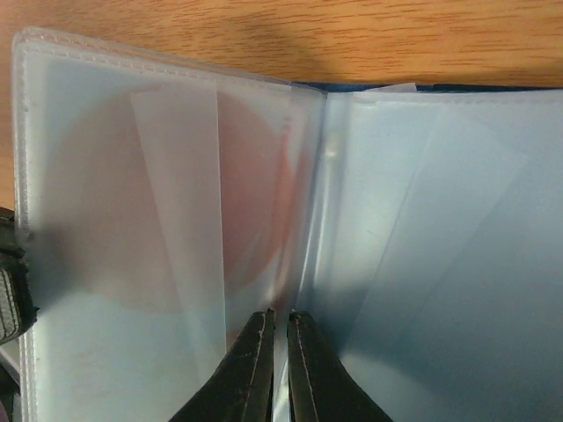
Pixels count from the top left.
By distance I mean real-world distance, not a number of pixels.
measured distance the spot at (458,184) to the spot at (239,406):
60 mm
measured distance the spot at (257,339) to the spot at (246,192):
38 mm
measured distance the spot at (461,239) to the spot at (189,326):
77 mm
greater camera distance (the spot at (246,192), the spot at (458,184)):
The spot at (246,192)
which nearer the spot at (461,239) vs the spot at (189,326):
The spot at (461,239)
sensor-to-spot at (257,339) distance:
76 mm
